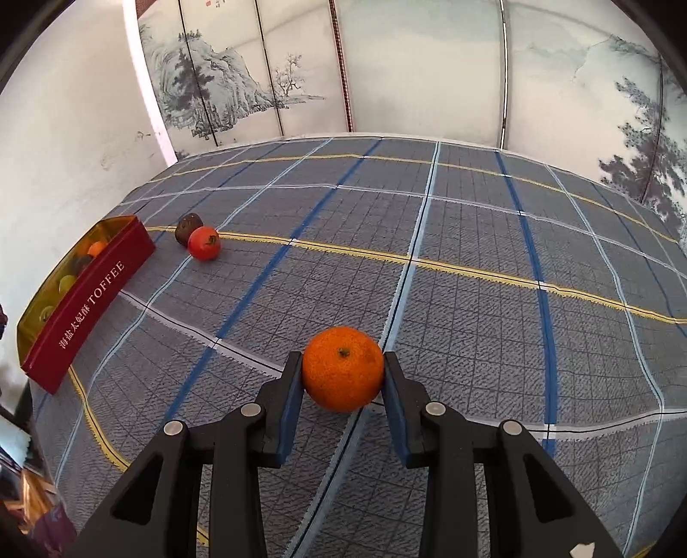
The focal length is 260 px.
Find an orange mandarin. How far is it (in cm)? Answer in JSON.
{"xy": [342, 374], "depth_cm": 9.6}
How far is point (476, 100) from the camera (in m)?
0.531
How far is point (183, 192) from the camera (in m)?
0.388
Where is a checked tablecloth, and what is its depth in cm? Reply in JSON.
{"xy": [472, 241], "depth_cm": 20.0}
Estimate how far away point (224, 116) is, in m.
1.089
